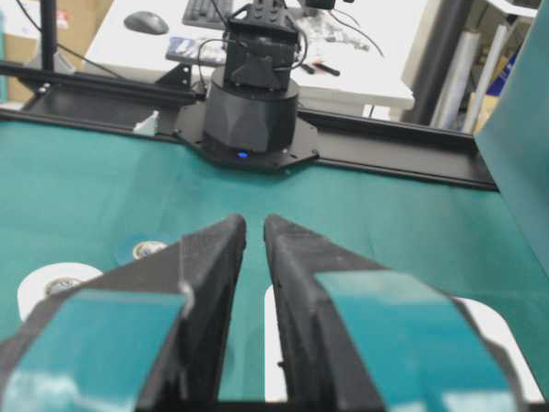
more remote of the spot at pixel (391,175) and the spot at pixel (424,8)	the spot at pixel (424,8)
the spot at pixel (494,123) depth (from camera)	1.004 m
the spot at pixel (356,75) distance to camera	1.709 m
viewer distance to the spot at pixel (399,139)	1.026 m
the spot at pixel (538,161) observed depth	0.822 m
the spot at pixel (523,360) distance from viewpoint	0.542 m
